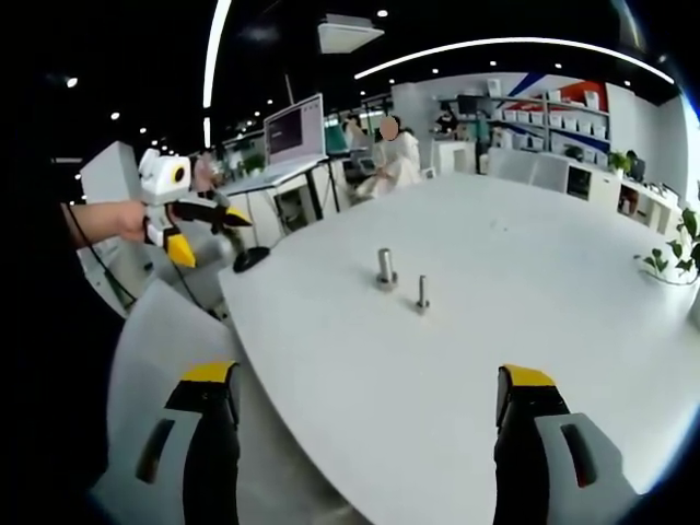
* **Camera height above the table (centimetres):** 23.7
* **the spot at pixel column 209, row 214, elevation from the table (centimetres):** 18.4
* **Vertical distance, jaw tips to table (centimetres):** 11.9
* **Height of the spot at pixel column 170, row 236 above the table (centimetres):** 19.5
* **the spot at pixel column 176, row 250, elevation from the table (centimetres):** 18.0
